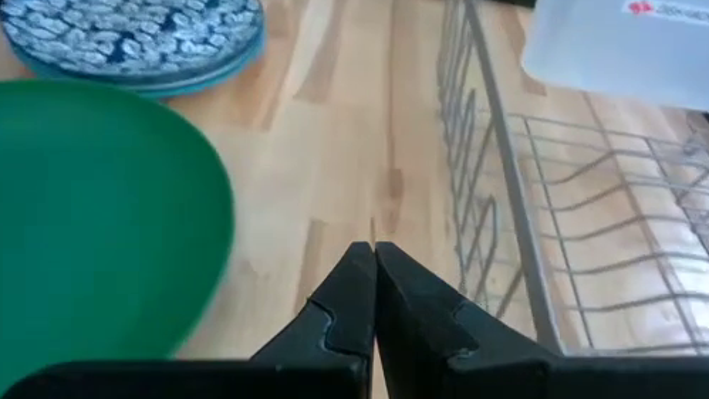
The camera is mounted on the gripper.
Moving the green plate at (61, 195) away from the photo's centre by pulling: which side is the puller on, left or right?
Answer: left
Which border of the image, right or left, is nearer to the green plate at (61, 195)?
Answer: left
